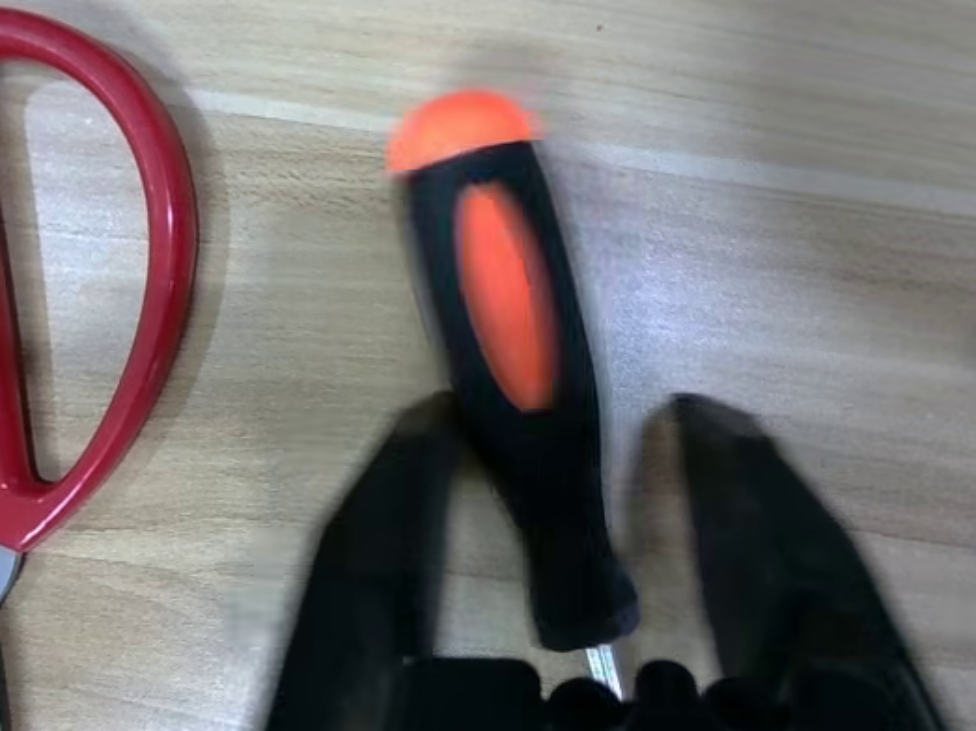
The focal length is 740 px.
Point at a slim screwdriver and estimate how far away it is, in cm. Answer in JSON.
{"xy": [514, 437], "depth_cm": 10.4}
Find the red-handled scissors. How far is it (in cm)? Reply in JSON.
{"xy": [38, 288], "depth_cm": 11.9}
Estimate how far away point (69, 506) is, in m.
0.119
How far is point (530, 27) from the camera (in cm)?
11.6
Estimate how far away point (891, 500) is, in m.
0.120
